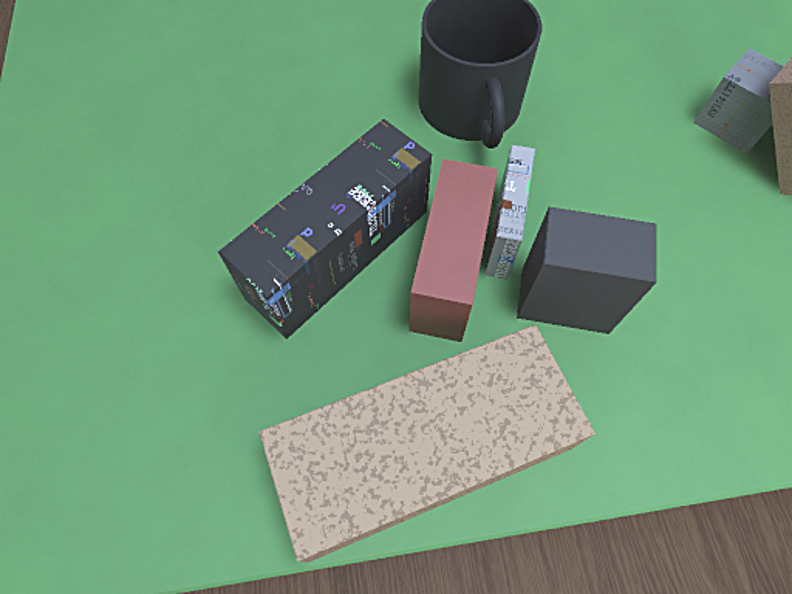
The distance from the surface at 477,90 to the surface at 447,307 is 0.183 m.
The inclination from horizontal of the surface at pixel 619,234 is 0 degrees.
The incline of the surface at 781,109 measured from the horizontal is 90 degrees.
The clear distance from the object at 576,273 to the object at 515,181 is 0.010 m.
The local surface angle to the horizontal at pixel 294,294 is 90 degrees.
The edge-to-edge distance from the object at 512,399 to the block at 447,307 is 0.022 m.
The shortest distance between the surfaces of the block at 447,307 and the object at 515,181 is 0.007 m.
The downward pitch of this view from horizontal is 65 degrees.
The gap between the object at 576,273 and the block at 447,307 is 0.035 m.
